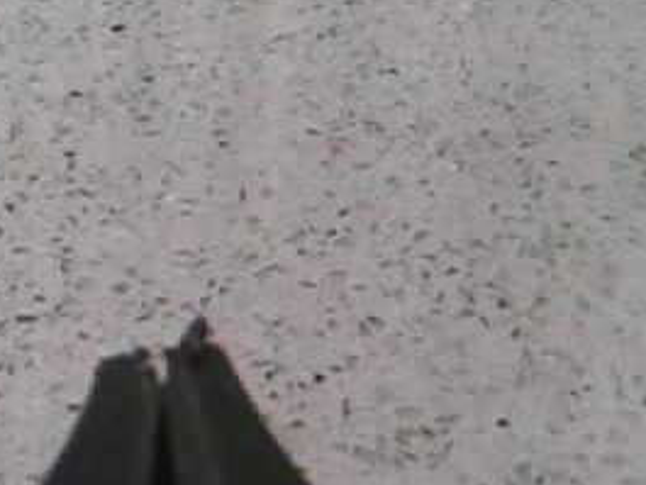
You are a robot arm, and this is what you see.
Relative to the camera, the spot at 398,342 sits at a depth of 19.6 centimeters.
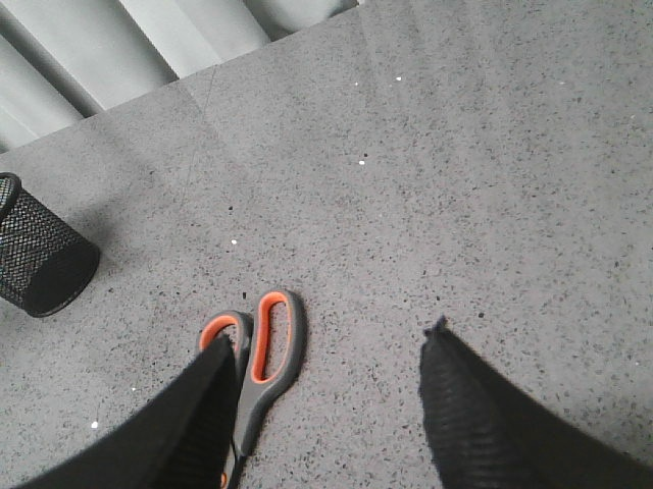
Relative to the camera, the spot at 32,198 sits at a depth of 40.5 centimeters.
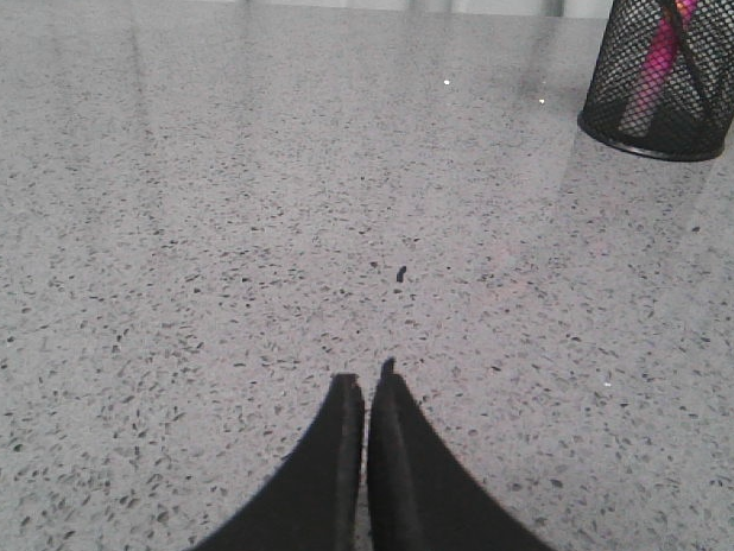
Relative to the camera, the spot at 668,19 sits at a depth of 28.6 centimeters.
